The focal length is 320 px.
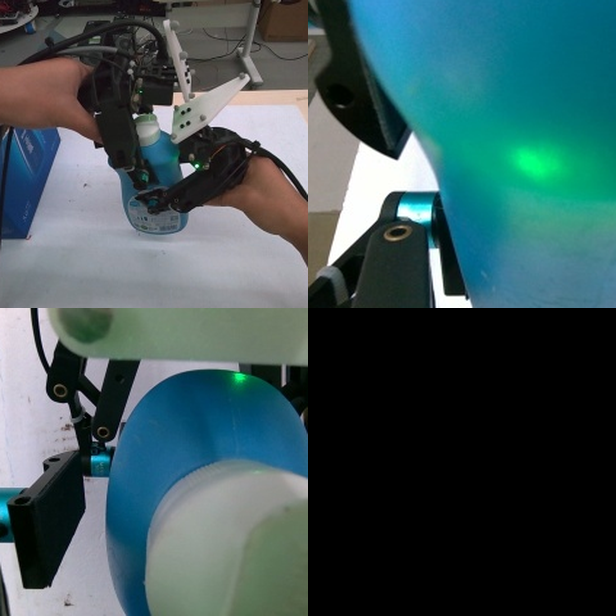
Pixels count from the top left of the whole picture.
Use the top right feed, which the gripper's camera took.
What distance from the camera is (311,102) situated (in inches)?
64.61

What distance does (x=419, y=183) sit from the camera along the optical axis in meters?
0.28

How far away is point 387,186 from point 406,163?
26 mm

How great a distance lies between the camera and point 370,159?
30.5cm

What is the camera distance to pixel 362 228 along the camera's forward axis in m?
0.26

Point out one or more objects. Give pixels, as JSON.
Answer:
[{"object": "blue bottle", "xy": [592, 128]}]

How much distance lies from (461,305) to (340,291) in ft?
0.50

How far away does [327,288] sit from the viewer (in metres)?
0.07

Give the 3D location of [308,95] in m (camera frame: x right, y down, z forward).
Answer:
(-0.722, -0.283, 1.677)

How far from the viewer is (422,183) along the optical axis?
27.8cm

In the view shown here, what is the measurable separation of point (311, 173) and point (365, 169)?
1167mm

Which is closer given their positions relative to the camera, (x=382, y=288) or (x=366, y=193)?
(x=382, y=288)

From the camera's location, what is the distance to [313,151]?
143.2 cm

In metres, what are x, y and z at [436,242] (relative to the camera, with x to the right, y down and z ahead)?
(-0.007, 0.025, 0.094)

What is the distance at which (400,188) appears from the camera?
280 millimetres
